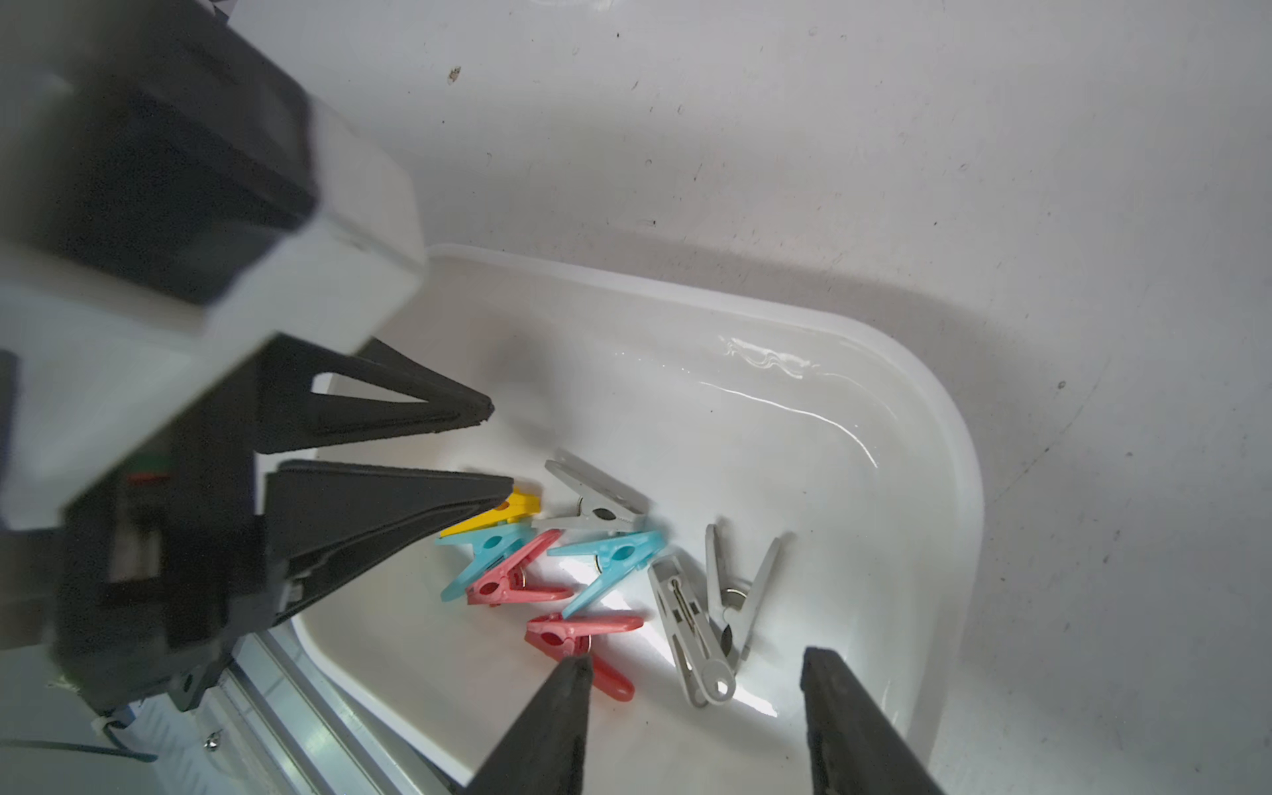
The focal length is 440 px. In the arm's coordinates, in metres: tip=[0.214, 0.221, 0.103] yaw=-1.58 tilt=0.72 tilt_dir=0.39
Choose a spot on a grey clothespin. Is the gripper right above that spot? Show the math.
Grey clothespin: at (704, 669)
Where the gripper would land: (744, 588)
Offset right in the picture ≈ -0.016 m
Offset up in the picture ≈ -0.029 m
Picture right, in the arm's axes = (cos(yaw), sin(yaw)) = (cos(-1.58), sin(-1.58)) = (-0.009, -1.000)
Picture up, in the arm's axes = (-sin(yaw), cos(yaw)) = (1.000, -0.009)
Move = offset right · picture right + offset up · picture up = -0.016 · (-0.009, -1.000) + (-0.029) · (1.000, -0.009) = (-0.029, 0.016) m
Target = tip + move = (0.214, 0.221) + (-0.029, 0.016) = (0.185, 0.237) m
Length of the move = √((-0.029)² + 0.016²) = 0.033 m
Lined up (within 0.02 m)? 0.033 ≥ 0.02, so no
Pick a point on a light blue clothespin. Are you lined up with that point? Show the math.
Light blue clothespin: at (501, 539)
Where the gripper would land: (744, 588)
Offset right in the picture ≈ -0.117 m
Offset up in the picture ≈ 0.015 m
Picture right, in the arm's axes = (cos(yaw), sin(yaw)) = (cos(-1.58), sin(-1.58)) = (-0.009, -1.000)
Picture up, in the arm's axes = (-sin(yaw), cos(yaw)) = (1.000, -0.009)
Move = offset right · picture right + offset up · picture up = -0.117 · (-0.009, -1.000) + 0.015 · (1.000, -0.009) = (0.016, 0.117) m
Target = tip + move = (0.214, 0.221) + (0.016, 0.117) = (0.230, 0.338) m
Length of the move = √(0.016² + 0.117²) = 0.118 m
Lined up (within 0.02 m)? 0.118 ≥ 0.02, so no
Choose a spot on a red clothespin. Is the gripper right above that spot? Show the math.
Red clothespin: at (558, 636)
Where the gripper would land: (744, 588)
Offset right in the picture ≈ -0.084 m
Offset up in the picture ≈ -0.024 m
Picture right, in the arm's axes = (cos(yaw), sin(yaw)) = (cos(-1.58), sin(-1.58)) = (-0.009, -1.000)
Picture up, in the arm's axes = (-sin(yaw), cos(yaw)) = (1.000, -0.009)
Move = offset right · picture right + offset up · picture up = -0.084 · (-0.009, -1.000) + (-0.024) · (1.000, -0.009) = (-0.023, 0.084) m
Target = tip + move = (0.214, 0.221) + (-0.023, 0.084) = (0.191, 0.305) m
Length of the move = √((-0.023)² + 0.084²) = 0.087 m
Lined up (within 0.02 m)? 0.087 ≥ 0.02, so no
